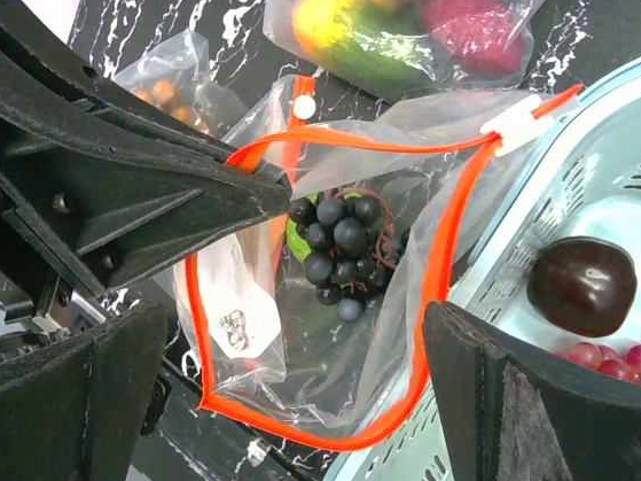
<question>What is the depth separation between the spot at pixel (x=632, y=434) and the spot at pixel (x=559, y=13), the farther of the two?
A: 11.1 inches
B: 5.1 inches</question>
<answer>A</answer>
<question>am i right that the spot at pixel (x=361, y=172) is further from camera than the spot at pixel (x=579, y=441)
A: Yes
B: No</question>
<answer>A</answer>
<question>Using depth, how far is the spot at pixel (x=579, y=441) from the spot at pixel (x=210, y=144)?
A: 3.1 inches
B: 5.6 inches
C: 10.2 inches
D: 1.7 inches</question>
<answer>B</answer>
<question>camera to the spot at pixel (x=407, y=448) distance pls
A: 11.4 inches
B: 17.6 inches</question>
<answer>A</answer>
